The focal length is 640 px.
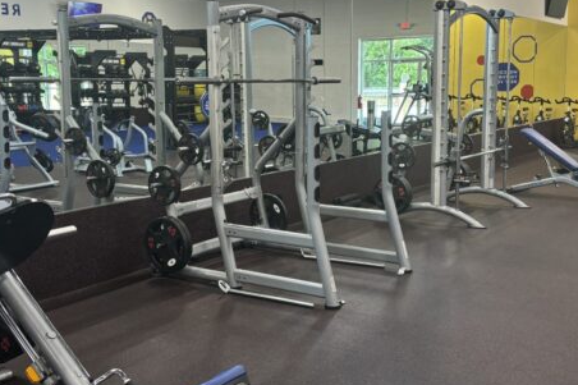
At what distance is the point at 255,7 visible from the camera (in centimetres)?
382

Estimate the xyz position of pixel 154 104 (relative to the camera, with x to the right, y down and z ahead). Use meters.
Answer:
(-1.00, -0.65, 4.71)

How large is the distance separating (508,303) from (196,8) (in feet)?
9.81

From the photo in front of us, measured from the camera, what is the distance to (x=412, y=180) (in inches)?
294

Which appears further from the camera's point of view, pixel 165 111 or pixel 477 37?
pixel 477 37

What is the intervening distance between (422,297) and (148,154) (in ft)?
7.55

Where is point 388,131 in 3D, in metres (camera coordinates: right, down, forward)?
(0.66, -0.41, 4.22)

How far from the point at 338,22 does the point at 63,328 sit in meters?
3.94

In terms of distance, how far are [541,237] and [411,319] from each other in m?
2.25

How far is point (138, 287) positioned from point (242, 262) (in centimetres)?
81

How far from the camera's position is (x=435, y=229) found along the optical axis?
18.1ft

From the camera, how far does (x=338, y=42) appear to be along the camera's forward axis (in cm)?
622

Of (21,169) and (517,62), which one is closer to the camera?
(21,169)

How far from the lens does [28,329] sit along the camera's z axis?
215 centimetres

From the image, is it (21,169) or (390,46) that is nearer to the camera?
(21,169)

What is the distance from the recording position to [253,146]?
5.19m

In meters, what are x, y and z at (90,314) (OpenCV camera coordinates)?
(-1.10, 0.67, 3.60)

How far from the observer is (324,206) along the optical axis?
14.3 feet

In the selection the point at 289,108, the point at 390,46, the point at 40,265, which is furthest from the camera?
the point at 390,46

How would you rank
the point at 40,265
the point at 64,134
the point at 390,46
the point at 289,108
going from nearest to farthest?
the point at 40,265 < the point at 64,134 < the point at 289,108 < the point at 390,46

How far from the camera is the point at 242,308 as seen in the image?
12.0ft

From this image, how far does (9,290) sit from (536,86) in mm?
10803

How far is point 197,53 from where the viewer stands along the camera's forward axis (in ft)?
15.4
